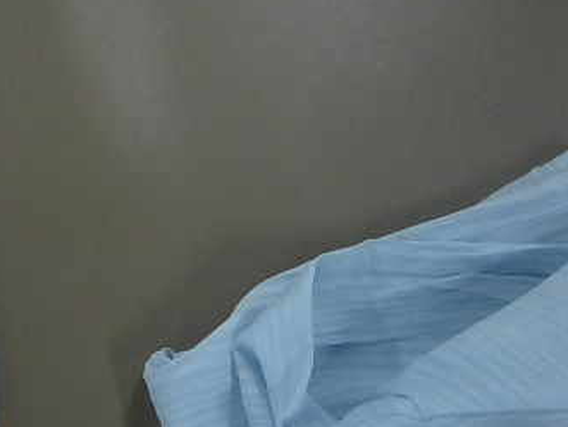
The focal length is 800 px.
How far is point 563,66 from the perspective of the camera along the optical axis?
40.2 cm

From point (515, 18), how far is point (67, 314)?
0.259 m

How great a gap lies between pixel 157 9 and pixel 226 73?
0.153 ft

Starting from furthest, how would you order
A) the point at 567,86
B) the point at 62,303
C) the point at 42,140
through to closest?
the point at 567,86 > the point at 42,140 > the point at 62,303

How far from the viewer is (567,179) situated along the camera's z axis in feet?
1.232

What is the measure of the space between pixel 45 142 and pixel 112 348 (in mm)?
95

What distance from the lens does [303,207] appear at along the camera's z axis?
349 millimetres

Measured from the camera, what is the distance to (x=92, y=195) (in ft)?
1.091

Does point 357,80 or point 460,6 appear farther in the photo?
point 460,6

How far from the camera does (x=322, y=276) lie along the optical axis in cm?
33.7

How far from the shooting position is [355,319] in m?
0.334

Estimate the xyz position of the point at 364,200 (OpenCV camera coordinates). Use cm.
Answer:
(3.4, -0.6, 35.6)

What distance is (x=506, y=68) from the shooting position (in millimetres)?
395

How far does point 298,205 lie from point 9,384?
139 mm

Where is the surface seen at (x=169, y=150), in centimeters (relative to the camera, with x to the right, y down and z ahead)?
(-5.0, -2.7, 34.7)

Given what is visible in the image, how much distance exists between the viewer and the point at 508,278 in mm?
354

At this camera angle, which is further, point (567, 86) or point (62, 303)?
point (567, 86)

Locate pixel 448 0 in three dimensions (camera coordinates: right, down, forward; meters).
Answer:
(0.081, -0.106, 0.404)

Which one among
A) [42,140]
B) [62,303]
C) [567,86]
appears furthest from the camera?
[567,86]

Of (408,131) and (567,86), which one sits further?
(567,86)

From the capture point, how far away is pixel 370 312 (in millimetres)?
336

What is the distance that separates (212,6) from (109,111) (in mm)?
76

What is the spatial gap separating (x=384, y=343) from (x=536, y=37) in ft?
0.579
